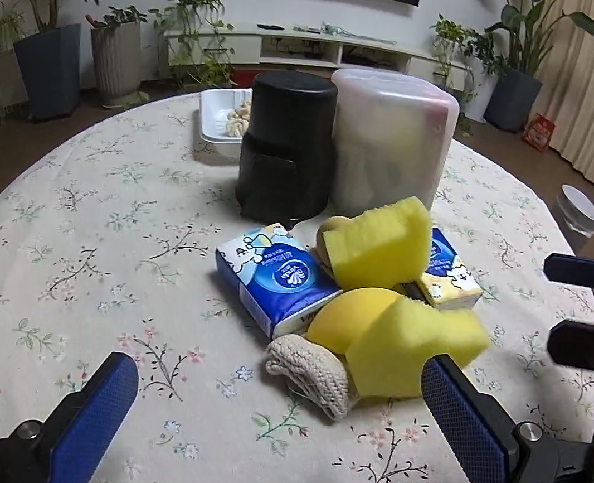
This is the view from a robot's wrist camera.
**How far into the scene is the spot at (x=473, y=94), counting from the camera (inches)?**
Around 85.8 in.

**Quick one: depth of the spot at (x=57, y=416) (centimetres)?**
Around 6.4 cm.

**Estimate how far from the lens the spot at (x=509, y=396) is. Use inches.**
Around 7.4 in.

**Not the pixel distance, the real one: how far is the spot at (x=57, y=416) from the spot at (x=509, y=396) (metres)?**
Around 0.251 m.

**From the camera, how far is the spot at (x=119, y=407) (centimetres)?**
Around 8.8 cm.

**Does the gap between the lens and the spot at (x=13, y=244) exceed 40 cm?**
No.

